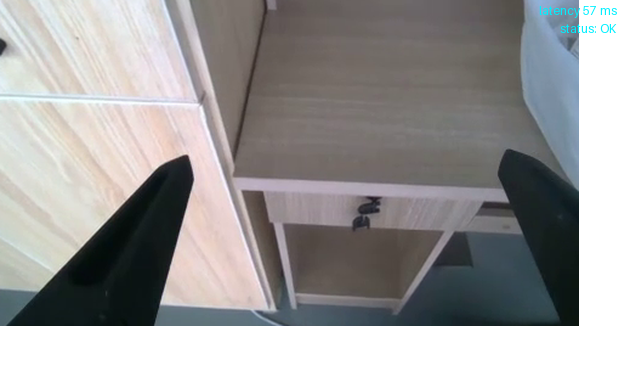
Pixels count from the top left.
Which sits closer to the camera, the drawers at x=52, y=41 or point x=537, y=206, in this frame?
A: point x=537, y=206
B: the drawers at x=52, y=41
A: point x=537, y=206
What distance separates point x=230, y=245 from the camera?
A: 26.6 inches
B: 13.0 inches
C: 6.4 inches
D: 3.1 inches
A: 26.6 inches
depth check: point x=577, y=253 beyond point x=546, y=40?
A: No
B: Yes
A: No
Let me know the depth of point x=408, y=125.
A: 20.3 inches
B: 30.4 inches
A: 20.3 inches
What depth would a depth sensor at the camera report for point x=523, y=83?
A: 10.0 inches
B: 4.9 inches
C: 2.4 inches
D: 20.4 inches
D: 20.4 inches
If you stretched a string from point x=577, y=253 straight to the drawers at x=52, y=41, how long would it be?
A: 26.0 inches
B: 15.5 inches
B: 15.5 inches
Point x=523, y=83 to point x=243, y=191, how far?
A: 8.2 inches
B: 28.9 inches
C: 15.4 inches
C: 15.4 inches
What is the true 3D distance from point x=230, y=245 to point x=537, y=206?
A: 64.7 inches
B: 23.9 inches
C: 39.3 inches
B: 23.9 inches
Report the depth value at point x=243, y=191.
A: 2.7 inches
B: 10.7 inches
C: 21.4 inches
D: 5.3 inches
C: 21.4 inches
